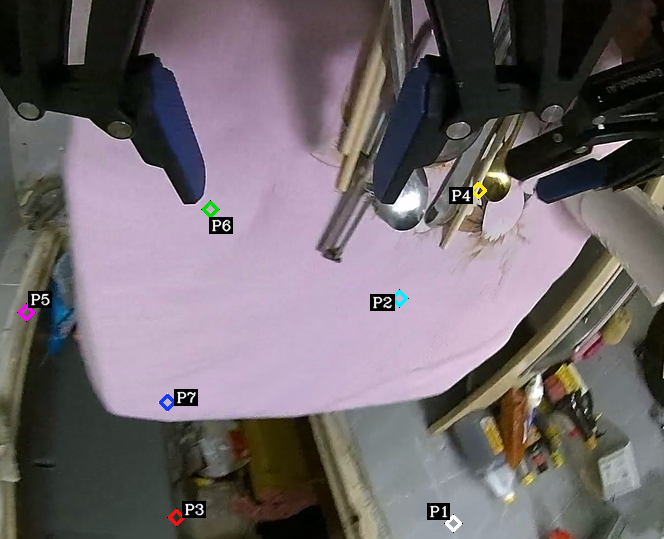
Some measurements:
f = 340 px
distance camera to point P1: 21.6in
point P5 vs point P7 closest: Point P7
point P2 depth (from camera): 10.0in
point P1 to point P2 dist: 25.3in
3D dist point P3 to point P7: 28.2in
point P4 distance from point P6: 6.3in
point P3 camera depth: 25.7in
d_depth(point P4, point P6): 1.7in
